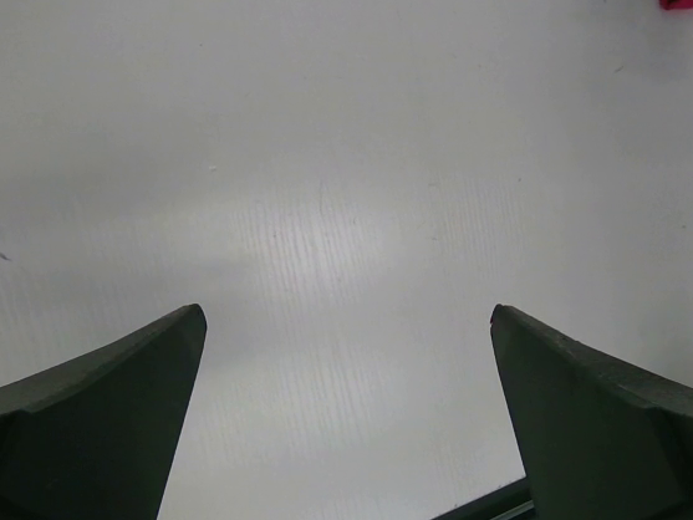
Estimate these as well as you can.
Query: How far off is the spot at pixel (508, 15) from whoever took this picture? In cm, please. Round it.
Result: about 41 centimeters
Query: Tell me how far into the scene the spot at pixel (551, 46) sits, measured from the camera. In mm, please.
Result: about 425 millimeters
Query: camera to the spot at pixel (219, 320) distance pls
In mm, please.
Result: about 332 millimeters
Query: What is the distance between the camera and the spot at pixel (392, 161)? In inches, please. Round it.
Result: about 15 inches
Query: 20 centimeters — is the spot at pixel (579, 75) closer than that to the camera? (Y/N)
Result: N
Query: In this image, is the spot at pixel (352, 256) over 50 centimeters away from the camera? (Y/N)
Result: N
